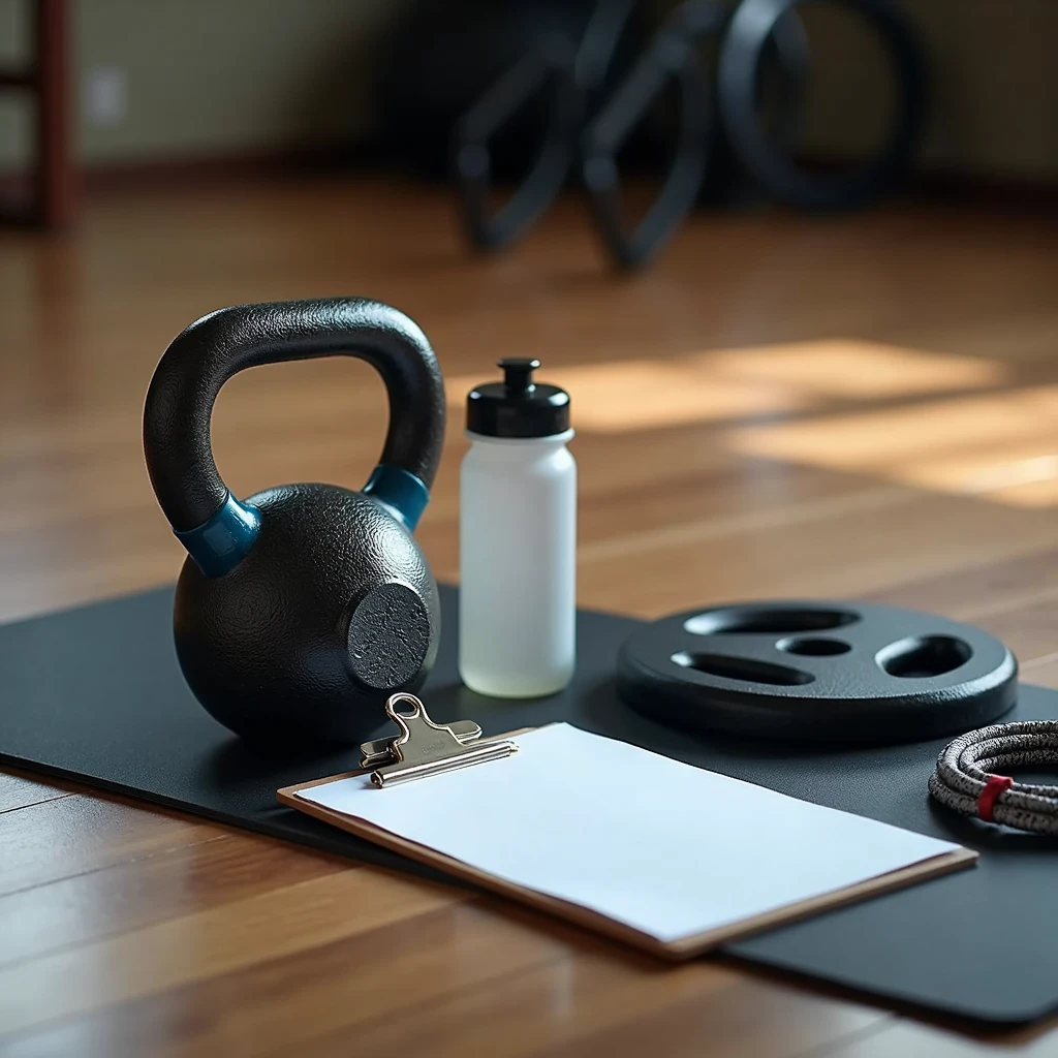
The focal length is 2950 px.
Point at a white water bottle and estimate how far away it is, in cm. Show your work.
Location: (517, 539)
Edge pixels: (517, 695), (520, 359)
Span in pixels = √((520 − 517)² + (695 − 359)²) = 336 px
Physical span ≈ 20.1 cm
Depth = focal length × physical span ÷ span in pixels = 2950 × 20.1 ÷ 336 = 176.5 cm
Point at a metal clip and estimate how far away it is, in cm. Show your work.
Location: (426, 745)
Edge pixels: (360, 747), (515, 743)
Span in pixels = √((515 − 360)² + (747 − 743)²) = 155 px
Physical span ≈ 8.6 cm
Depth = focal length × physical span ÷ span in pixels = 2950 × 8.6 ÷ 155 = 163.7 cm
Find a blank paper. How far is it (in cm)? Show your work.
Location: (630, 835)
Edge pixels: (303, 792), (948, 850)
Span in pixels = √((948 − 303)² + (850 − 792)²) = 648 px
Physical span ≈ 34.3 cm
Depth = focal length × physical span ÷ span in pixels = 2950 × 34.3 ÷ 648 = 156.1 cm
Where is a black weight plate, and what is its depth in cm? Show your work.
Location: (818, 671)
Edge pixels: (618, 667), (1015, 677)
Span in pixels = √((1015 − 618)² + (677 − 667)²) = 397 px
Physical span ≈ 23.5 cm
Depth = focal length × physical span ÷ span in pixels = 2950 × 23.5 ÷ 397 = 174.6 cm
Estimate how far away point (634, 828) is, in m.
1.565
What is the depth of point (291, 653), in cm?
163.9
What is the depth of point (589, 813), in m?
1.586
